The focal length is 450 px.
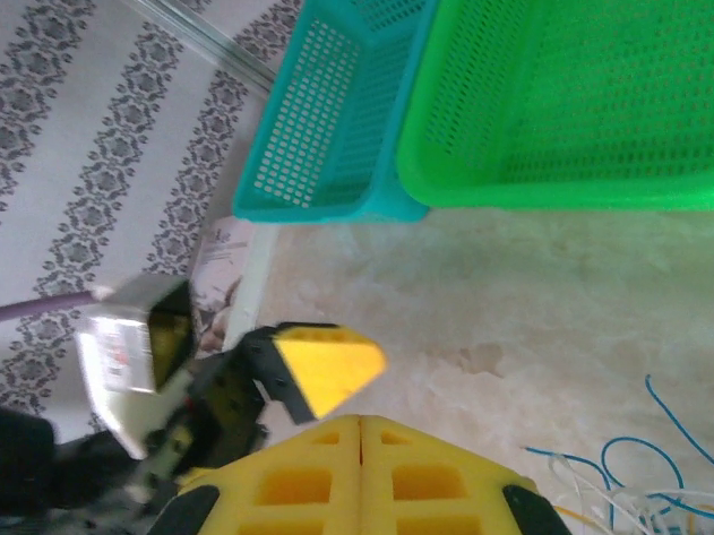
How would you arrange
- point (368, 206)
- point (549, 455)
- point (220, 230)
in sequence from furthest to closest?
1. point (220, 230)
2. point (368, 206)
3. point (549, 455)

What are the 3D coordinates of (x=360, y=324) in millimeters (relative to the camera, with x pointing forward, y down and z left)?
(477, 61, -4)

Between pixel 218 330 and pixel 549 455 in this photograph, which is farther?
pixel 218 330

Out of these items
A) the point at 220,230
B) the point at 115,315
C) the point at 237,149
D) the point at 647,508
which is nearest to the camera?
the point at 115,315

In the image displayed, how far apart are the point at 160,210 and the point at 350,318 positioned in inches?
17.38

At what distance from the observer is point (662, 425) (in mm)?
265

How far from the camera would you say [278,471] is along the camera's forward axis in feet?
0.230

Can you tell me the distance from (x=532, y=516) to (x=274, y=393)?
22.3 centimetres

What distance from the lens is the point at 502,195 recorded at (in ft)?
0.928

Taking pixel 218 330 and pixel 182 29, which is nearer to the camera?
pixel 218 330

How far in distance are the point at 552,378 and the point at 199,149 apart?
699 mm

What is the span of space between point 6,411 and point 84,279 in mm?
539

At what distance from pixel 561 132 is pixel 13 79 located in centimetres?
70.7

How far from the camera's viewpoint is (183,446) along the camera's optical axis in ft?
0.658

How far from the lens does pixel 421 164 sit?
0.361 metres

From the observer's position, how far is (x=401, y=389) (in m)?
0.411

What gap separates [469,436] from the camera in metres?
0.349

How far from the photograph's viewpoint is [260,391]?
0.268m

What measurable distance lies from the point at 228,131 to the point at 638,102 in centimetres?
68.4

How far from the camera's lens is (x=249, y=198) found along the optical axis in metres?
0.551

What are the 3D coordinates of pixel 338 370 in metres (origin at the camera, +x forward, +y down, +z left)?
(0.253, 0.059, 0.010)

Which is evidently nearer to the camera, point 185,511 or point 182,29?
point 185,511

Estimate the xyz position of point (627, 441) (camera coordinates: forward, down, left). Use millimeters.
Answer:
(275, 109, -169)
